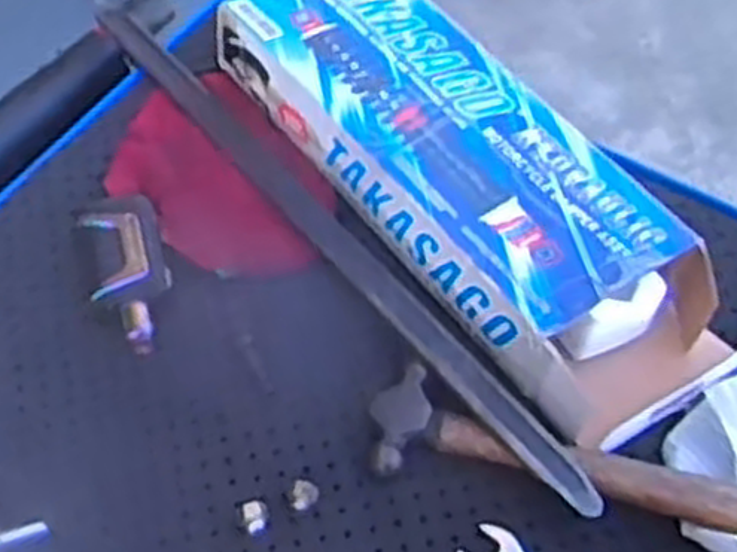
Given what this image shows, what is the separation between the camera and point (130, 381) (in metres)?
0.746

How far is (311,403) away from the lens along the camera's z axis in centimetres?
74.4

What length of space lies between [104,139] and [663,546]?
48.2 cm

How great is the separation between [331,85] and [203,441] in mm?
268

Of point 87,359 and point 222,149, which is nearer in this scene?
point 87,359

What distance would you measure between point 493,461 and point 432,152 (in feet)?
0.706

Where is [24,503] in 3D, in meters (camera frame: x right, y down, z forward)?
(-0.220, 0.146, 0.723)

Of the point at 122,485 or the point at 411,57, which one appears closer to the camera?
the point at 122,485

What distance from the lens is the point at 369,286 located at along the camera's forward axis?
770 mm

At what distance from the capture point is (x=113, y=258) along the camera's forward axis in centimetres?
78.6

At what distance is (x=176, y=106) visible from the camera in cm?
88.2

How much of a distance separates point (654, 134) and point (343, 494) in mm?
1659

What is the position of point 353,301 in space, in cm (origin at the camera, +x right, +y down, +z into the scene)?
(-1.0, 1.7, 77.0)

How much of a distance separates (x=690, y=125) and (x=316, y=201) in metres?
1.518

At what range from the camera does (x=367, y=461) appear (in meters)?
0.718

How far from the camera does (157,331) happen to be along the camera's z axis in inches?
30.08

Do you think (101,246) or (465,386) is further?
(101,246)

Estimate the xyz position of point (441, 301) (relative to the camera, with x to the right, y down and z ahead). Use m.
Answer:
(0.049, 0.017, 0.780)

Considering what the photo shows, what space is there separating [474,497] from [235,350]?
0.604 feet

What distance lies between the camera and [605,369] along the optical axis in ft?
2.551

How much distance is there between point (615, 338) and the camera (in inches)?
30.30
